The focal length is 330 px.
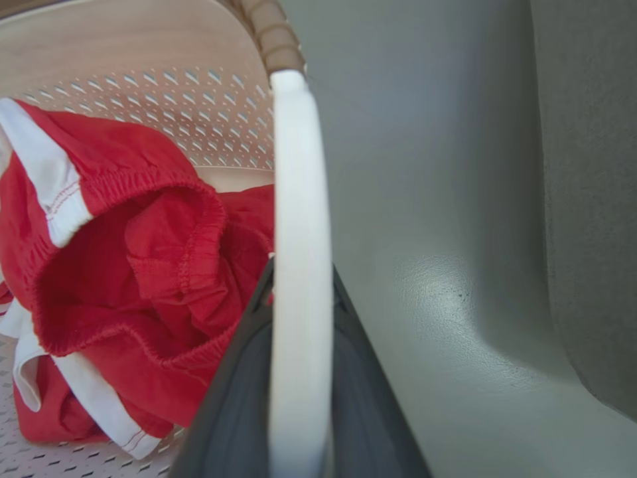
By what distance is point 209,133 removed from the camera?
18.7cm

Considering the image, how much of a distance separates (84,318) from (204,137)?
11.8 centimetres

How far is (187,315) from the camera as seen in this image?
149 millimetres

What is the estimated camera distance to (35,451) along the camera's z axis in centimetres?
15.6

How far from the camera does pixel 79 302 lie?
0.142m

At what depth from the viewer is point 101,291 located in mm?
144

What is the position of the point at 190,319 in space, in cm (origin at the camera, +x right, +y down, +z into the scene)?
(-6.1, 3.8, 15.0)

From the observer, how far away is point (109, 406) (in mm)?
160

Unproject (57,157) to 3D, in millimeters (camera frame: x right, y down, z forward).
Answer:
(-111, -35, 126)

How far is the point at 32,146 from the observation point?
0.128 m

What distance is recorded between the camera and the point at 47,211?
12.0 centimetres

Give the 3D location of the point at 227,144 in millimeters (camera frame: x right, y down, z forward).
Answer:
(-56, -58, 194)

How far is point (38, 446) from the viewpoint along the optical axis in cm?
15.9
